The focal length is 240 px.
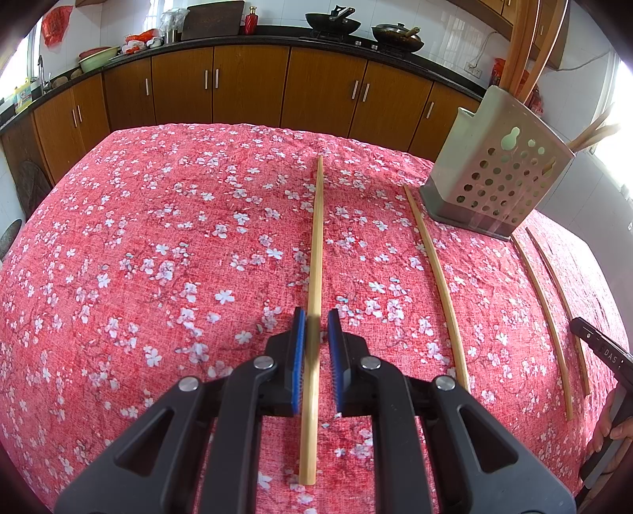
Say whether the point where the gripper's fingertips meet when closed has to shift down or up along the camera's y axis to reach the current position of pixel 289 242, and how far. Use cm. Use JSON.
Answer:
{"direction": "up", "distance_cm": 4.5}

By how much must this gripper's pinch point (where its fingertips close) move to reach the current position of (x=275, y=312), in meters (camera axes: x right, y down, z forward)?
(-0.022, -0.005, 0.002)

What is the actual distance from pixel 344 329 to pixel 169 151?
25.7 centimetres

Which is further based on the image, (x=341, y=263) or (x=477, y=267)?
(x=477, y=267)

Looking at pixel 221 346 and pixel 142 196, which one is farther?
pixel 142 196

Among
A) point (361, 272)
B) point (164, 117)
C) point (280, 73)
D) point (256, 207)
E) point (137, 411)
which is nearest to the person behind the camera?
point (137, 411)

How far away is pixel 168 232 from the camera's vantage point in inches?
6.03

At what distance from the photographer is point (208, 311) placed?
0.125m

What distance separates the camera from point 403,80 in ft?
3.152

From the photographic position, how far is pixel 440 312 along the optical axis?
5.94 inches

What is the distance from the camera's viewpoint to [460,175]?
0.589 ft

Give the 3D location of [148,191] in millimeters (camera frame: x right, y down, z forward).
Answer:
(-151, -60, 176)

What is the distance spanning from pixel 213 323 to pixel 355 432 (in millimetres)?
94

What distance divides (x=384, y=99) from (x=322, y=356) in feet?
4.425

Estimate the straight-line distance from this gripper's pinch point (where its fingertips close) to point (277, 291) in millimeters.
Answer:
29

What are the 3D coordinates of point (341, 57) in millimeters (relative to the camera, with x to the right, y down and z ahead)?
(126, -981, 879)

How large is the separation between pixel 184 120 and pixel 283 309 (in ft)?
4.726

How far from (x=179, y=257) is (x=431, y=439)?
163 mm

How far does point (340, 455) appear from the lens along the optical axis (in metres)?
0.088

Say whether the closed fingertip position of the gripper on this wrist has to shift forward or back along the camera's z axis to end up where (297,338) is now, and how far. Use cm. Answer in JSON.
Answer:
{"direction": "back", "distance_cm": 3.6}

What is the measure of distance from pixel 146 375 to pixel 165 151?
0.772ft

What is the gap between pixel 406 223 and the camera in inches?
8.11

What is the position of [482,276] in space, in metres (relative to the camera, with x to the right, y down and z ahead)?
(0.151, 0.017, 0.183)

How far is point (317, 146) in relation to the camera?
264 millimetres

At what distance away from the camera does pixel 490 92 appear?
118 millimetres

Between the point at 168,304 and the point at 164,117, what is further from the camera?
the point at 164,117

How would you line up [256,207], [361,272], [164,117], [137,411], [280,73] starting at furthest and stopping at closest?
[164,117] > [280,73] > [256,207] > [361,272] > [137,411]
